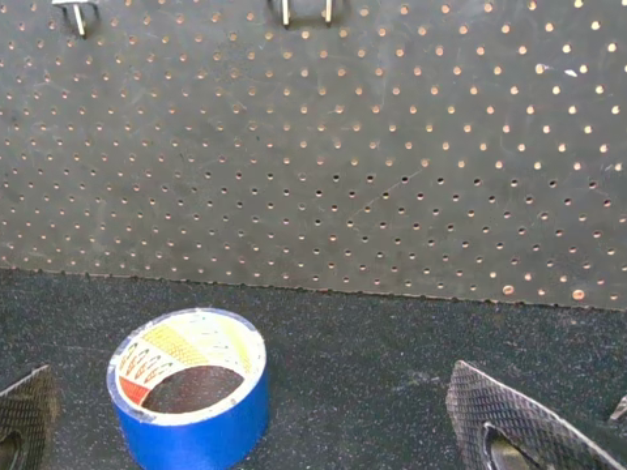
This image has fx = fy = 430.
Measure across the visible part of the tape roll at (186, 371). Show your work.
Actual size ≈ 8.8 cm
Opposite edges: (109, 389), (267, 389)
Apparent size = 267 - 109 = 158 px
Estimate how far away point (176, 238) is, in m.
0.382
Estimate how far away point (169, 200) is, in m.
0.367
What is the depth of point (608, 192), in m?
0.299
